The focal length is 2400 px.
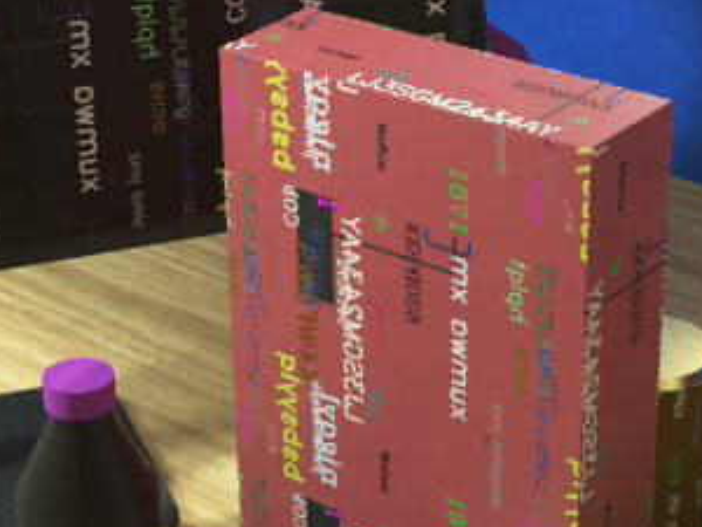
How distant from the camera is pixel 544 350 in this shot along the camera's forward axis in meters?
0.968

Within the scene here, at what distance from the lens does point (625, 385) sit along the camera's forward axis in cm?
99.3

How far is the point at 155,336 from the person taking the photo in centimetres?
139.6

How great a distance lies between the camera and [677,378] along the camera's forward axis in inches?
44.03

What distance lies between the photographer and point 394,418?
3.398 ft
